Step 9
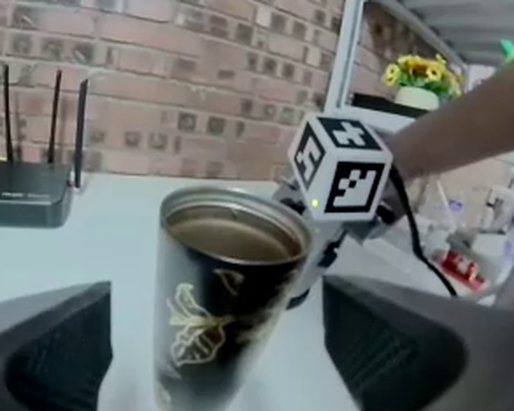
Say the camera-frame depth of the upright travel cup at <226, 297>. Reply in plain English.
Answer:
4.7 inches from the camera.
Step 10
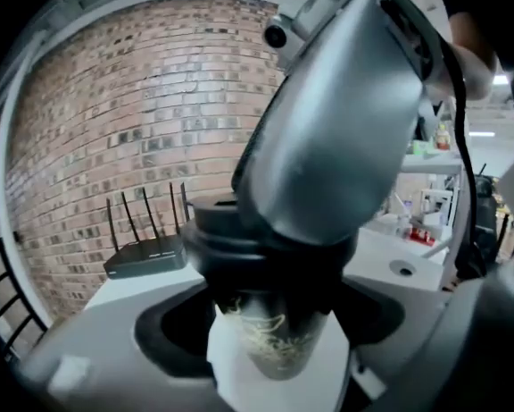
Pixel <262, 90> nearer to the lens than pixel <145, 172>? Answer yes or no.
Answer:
No
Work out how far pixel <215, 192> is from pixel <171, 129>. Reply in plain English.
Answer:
approx 12.7 inches
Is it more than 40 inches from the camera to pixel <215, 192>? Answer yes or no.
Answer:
No
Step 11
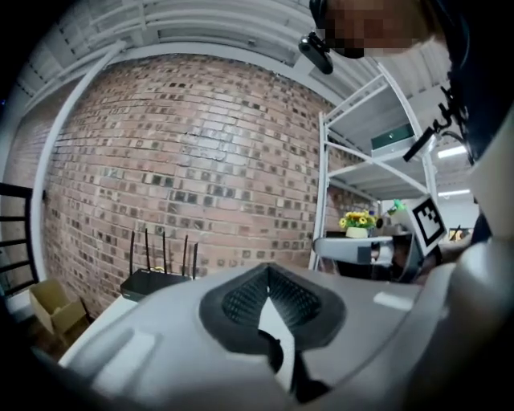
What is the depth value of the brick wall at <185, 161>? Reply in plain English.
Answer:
21.5 inches from the camera.
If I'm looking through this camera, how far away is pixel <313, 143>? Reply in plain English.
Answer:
Close to 31.4 inches.
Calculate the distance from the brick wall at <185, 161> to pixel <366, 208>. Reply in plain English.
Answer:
Best guess: 59.9 inches.
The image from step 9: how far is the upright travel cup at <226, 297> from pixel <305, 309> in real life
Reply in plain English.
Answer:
Approximately 9.9 inches.
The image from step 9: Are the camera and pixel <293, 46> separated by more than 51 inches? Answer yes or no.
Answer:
No
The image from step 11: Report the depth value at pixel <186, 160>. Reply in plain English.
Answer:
The depth is 21.6 inches.
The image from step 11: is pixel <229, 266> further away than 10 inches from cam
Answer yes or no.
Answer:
Yes
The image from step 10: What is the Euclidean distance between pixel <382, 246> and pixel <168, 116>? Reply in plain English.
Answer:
About 35.1 inches apart.
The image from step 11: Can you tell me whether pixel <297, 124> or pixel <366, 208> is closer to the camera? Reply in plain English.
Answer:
pixel <297, 124>
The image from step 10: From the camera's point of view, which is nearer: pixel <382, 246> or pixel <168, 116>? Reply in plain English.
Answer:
Closer: pixel <382, 246>
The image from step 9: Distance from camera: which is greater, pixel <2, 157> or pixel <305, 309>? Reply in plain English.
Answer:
Pixel <2, 157> sits farther back.
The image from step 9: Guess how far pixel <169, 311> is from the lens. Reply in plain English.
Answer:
Approximately 5.2 inches.
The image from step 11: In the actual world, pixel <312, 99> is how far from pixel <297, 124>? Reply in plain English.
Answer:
roughly 17.2 inches
